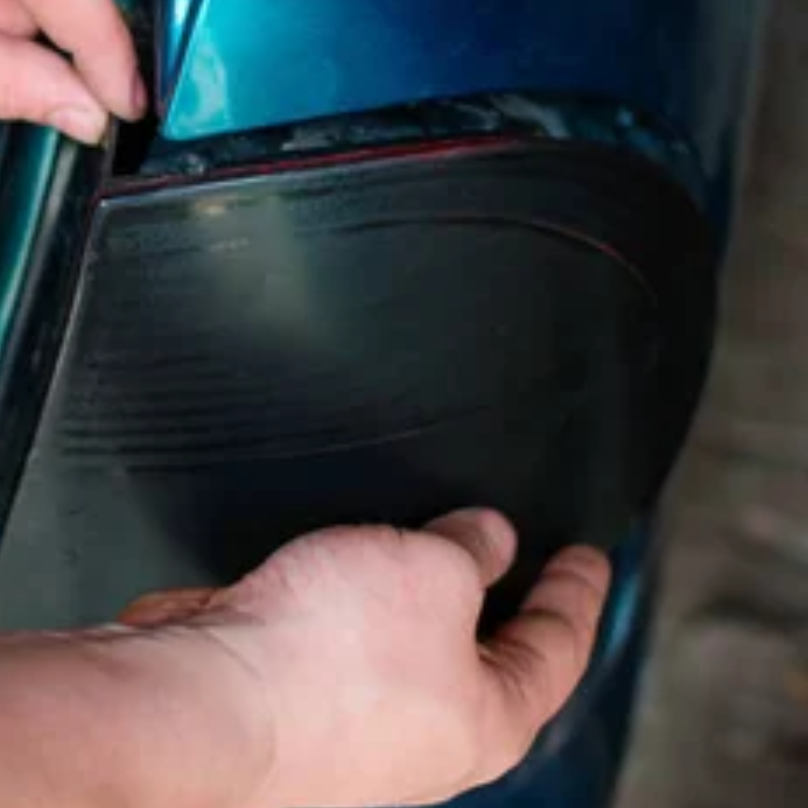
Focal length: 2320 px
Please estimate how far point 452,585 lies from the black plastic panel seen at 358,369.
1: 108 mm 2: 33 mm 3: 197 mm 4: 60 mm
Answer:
4
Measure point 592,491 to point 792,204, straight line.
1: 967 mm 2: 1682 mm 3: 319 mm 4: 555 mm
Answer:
1
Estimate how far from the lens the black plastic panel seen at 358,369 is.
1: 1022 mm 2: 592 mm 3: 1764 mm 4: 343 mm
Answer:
2
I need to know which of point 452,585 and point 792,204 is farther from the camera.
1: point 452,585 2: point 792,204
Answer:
2
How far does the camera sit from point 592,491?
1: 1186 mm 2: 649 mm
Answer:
2
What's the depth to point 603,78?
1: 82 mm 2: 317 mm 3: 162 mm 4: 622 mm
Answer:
4
